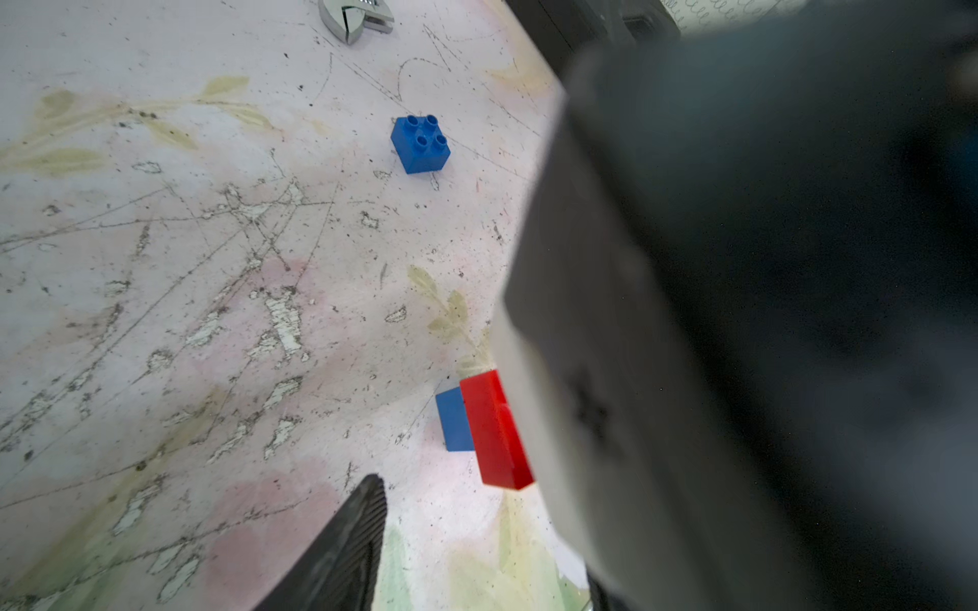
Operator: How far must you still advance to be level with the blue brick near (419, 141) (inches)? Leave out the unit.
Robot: 8.0
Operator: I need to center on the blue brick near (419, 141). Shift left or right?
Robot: left
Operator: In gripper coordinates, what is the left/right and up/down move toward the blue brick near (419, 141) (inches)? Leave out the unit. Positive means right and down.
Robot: [-1.8, -2.8]
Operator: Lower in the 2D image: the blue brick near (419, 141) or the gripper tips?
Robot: the gripper tips
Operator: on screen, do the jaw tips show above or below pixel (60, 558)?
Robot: above
